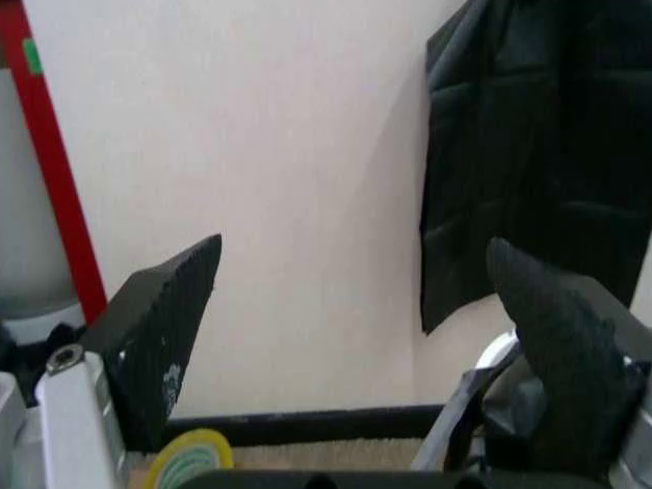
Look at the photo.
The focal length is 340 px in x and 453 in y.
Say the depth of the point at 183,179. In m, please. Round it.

0.46

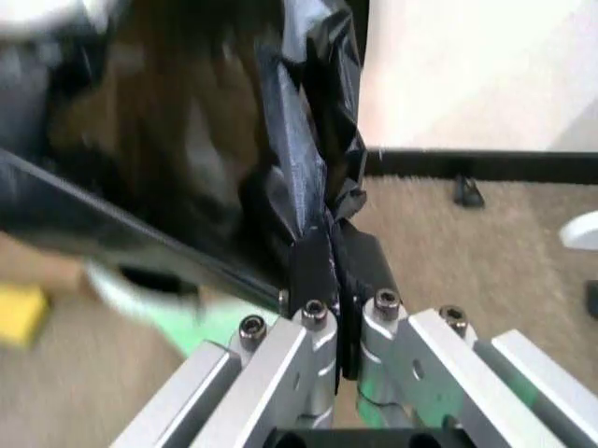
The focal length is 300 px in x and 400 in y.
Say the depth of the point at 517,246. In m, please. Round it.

0.49

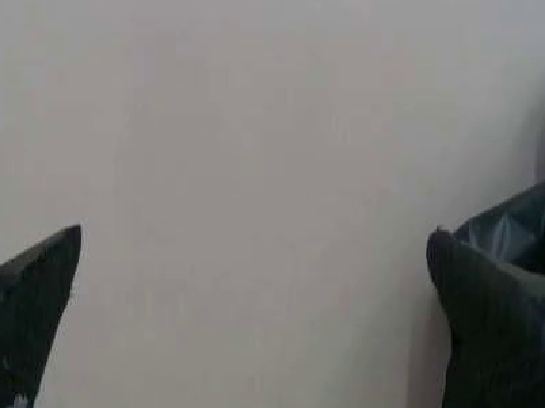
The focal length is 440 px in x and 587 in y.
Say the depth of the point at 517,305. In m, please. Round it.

0.09

